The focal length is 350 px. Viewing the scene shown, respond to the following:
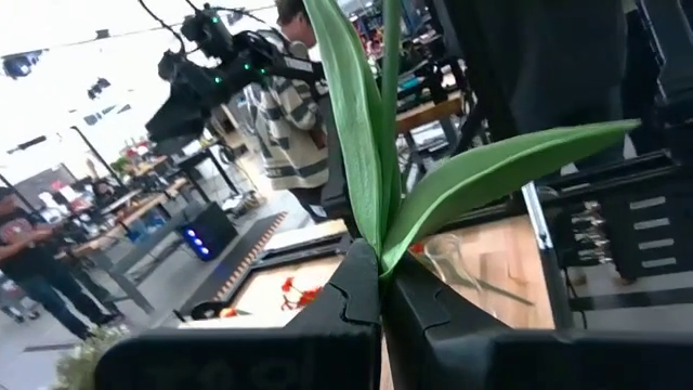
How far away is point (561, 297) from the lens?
480 millimetres

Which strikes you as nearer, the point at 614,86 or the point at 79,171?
the point at 614,86

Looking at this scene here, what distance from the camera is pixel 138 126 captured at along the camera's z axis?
417.3cm

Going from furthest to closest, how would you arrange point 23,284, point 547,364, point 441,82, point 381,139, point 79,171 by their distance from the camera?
point 79,171
point 23,284
point 441,82
point 381,139
point 547,364

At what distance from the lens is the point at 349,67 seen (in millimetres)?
108

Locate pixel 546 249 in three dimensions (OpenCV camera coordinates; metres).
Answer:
(0.321, 0.085, 0.566)

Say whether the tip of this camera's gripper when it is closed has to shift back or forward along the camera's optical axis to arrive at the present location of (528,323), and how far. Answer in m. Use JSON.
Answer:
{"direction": "forward", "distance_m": 0.361}

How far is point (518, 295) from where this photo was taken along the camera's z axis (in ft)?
1.696

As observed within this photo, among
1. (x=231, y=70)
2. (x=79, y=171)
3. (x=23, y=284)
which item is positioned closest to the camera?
(x=231, y=70)

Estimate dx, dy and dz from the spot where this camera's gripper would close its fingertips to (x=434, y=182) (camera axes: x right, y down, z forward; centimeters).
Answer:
(1.5, -2.4, -0.6)

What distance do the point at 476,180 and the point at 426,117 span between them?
1602mm

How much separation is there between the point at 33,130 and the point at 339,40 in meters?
4.554

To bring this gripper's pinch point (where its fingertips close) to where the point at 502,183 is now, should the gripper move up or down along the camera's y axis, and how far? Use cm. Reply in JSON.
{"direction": "up", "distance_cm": 2.3}

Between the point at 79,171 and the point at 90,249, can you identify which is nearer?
the point at 90,249

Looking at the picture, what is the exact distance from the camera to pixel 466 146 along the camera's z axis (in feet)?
2.067

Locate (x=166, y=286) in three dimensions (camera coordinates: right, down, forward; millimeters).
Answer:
(-1907, 928, 3636)

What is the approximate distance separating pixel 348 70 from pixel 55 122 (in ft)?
15.080

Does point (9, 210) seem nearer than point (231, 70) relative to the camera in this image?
No

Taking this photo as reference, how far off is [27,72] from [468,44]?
444.1 cm

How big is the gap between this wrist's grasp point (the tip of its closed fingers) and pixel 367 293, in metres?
0.039

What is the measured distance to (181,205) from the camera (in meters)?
4.074

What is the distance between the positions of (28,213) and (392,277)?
425.6 cm

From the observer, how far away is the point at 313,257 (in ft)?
2.969

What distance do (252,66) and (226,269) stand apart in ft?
10.019

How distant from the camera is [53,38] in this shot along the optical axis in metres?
3.386

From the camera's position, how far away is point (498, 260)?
596mm

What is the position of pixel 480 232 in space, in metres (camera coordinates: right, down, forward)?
(0.257, 0.068, 0.685)
